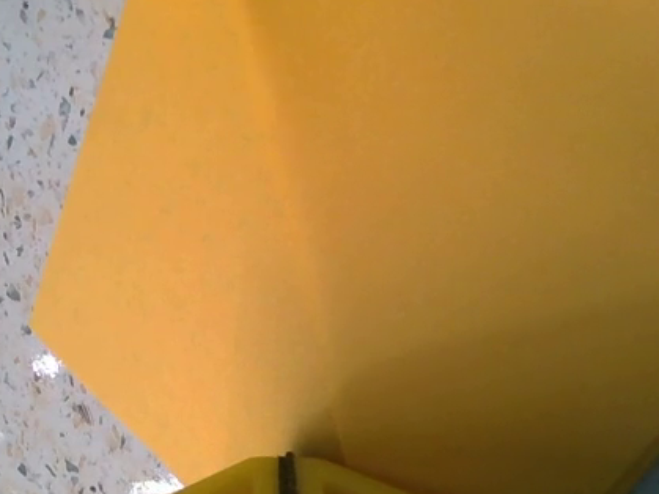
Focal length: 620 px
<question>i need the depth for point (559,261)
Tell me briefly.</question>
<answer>Somewhere near 2.9 in.</answer>
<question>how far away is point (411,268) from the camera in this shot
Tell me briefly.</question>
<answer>Roughly 3.2 in from the viewpoint.</answer>
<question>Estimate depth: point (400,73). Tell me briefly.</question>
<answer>Approximately 3.1 in.</answer>
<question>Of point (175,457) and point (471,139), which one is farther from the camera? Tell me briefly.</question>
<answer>Point (175,457) is further.</answer>
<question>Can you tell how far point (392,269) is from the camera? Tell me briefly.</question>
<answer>Close to 3.3 in.</answer>
